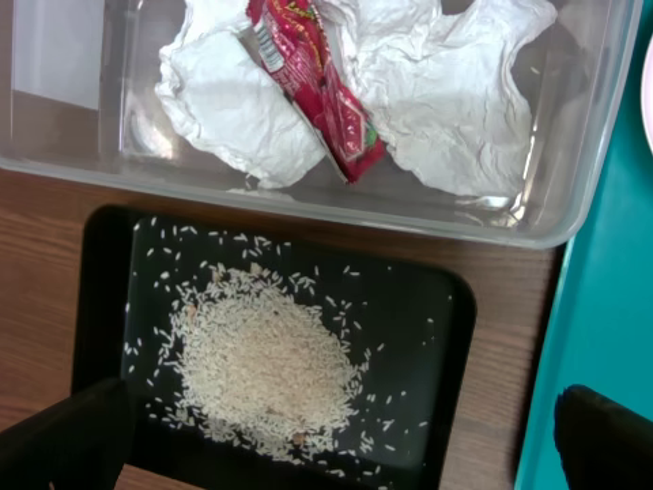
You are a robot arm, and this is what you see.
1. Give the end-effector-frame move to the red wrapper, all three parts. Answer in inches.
left by 1, then up by 3, then forward by 9
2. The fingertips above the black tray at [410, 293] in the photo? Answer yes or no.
no
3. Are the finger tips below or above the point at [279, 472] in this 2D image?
above
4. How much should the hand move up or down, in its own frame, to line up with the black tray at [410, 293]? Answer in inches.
down by 4
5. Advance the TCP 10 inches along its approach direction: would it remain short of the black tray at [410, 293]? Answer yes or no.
no
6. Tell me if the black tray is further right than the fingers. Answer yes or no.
yes
